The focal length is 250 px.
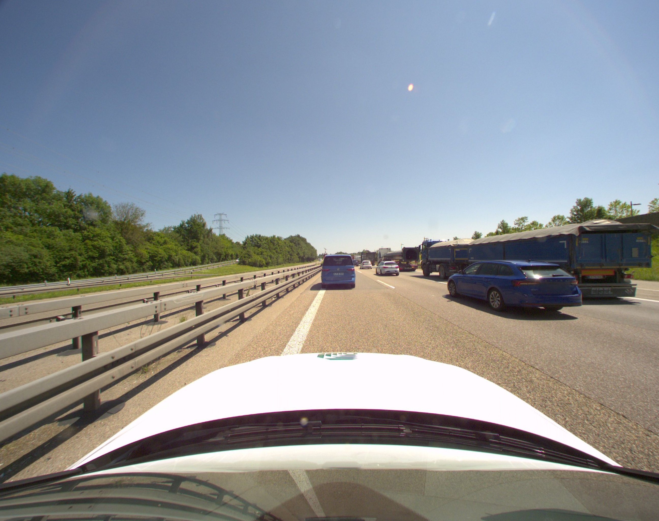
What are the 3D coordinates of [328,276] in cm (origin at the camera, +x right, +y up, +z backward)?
(-32, -89, -1295)

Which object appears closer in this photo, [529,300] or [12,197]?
[529,300]

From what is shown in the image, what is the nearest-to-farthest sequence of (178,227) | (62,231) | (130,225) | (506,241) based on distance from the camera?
(506,241) < (62,231) < (130,225) < (178,227)

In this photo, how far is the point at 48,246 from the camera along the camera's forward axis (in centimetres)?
3287

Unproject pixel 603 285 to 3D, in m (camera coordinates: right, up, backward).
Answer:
(9.95, -0.97, -9.10)

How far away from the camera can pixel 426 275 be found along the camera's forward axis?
73.4 feet

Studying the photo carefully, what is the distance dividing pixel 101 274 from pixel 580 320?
57.2 metres

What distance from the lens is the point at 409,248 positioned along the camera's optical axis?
1214 inches

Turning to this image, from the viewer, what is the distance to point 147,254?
173 feet

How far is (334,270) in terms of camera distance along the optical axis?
12962mm

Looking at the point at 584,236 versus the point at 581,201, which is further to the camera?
the point at 581,201

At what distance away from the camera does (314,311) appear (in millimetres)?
7518

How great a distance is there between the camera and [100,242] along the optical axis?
130ft

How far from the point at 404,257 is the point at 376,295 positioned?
21733mm

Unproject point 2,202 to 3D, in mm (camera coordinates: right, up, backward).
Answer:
(-43666, 7400, -32478)

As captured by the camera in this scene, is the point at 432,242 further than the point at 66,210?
No

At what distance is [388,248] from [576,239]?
1634 inches

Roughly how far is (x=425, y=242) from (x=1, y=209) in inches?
1929

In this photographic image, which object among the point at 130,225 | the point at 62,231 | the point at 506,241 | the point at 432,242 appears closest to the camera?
the point at 506,241

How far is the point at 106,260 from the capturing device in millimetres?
40573

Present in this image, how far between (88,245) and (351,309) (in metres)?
49.3

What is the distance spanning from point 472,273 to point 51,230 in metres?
51.2

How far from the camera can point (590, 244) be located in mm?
8318
